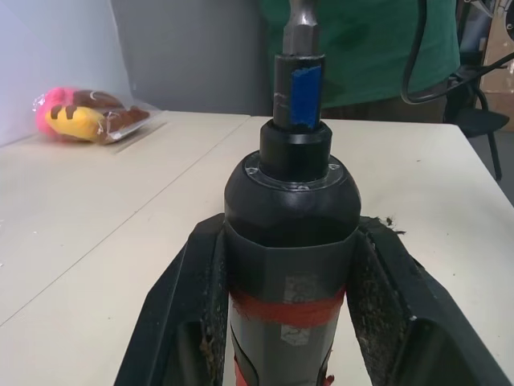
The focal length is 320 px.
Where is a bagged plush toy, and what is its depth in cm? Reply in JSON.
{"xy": [70, 114], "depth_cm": 55.3}
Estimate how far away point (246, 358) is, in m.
0.093
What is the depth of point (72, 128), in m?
0.545
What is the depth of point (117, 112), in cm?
56.7
